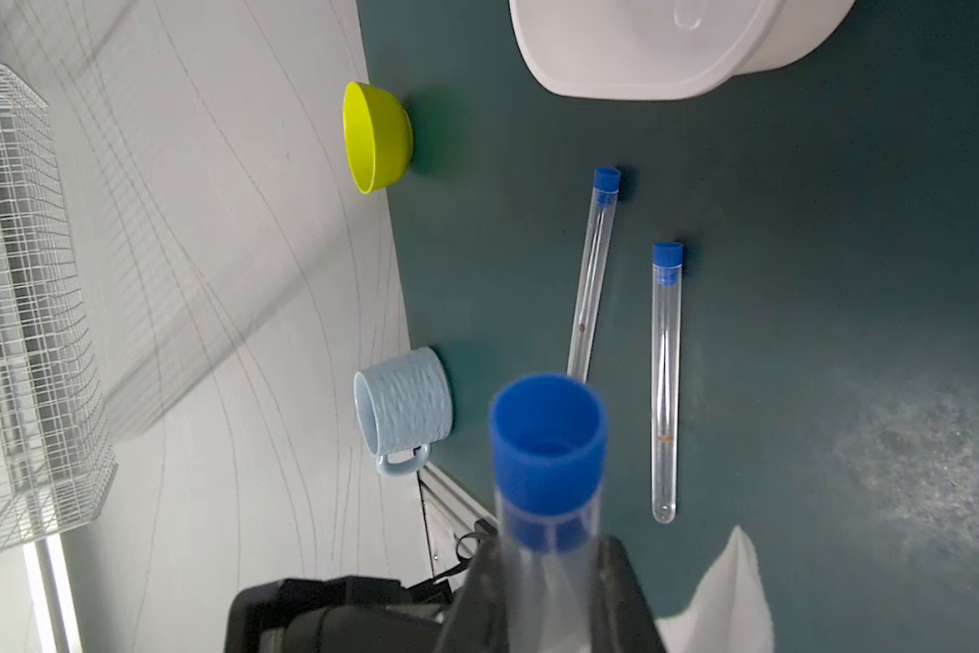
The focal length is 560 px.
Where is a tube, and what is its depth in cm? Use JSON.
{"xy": [665, 252], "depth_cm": 29.4}
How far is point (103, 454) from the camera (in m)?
0.587
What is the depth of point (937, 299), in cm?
20.0
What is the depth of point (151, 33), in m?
0.623
